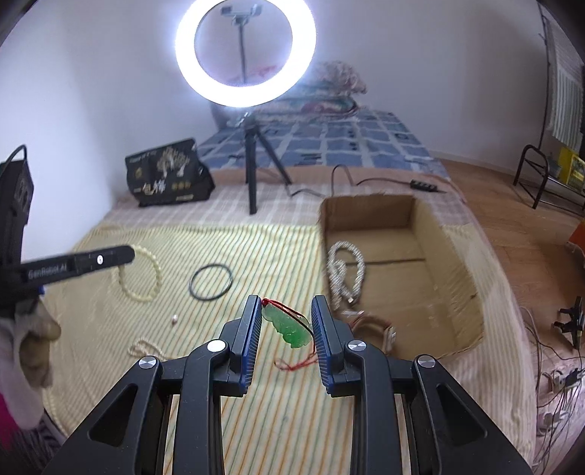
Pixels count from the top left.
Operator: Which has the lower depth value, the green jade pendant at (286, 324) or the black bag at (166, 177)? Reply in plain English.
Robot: Looks like the green jade pendant.
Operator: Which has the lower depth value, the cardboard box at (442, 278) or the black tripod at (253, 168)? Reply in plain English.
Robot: Looks like the cardboard box.
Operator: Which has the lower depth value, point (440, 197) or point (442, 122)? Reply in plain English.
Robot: Looks like point (440, 197).
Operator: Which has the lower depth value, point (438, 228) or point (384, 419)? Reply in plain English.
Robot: Looks like point (384, 419).
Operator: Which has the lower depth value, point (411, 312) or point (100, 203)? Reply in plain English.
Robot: Looks like point (411, 312).
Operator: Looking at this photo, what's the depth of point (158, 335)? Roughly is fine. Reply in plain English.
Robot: Maybe 26 centimetres.
